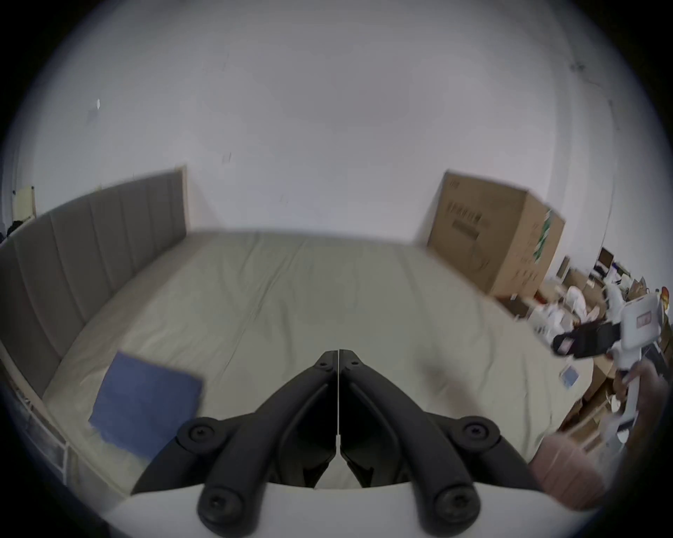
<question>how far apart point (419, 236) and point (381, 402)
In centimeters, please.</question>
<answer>127.4 centimeters</answer>
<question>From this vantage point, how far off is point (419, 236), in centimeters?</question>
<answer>119.9 centimeters</answer>
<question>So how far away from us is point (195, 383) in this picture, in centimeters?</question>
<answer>27.2 centimeters</answer>
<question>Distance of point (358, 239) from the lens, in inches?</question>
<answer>41.8 inches</answer>
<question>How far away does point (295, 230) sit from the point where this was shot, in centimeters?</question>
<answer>103.5 centimeters</answer>
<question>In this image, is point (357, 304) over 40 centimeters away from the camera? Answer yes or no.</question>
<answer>yes</answer>
